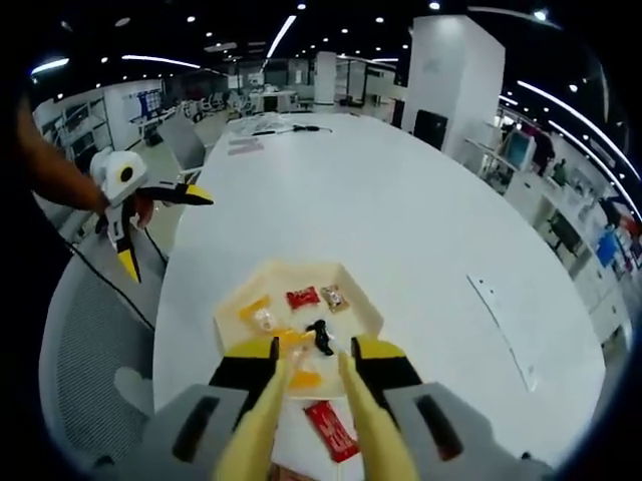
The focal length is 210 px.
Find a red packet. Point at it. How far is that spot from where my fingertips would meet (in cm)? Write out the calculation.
Where the fingertips would meet: at (334, 331), depth ≈ 12.8 cm
Red packet: at (301, 299), depth ≈ 28.7 cm
Ahead = object depth - fingertip depth = 28.7 - 12.8 = 15.9 cm
Right of the fingertips ≈ -3.3 cm
Down from the fingertips ≈ 2.0 cm
Total distance = sqrt(ahead^2 + right^2 + down^2) = sqrt(15.9^2 + (-3.3)^2 + 2.0^2) = 16.4 cm
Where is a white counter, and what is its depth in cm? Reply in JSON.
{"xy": [401, 221], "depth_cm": 45.6}
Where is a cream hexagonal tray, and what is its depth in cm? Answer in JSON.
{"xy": [366, 308], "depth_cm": 27.3}
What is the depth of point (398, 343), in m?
0.258
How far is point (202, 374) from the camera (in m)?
0.210
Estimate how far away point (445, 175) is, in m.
0.699
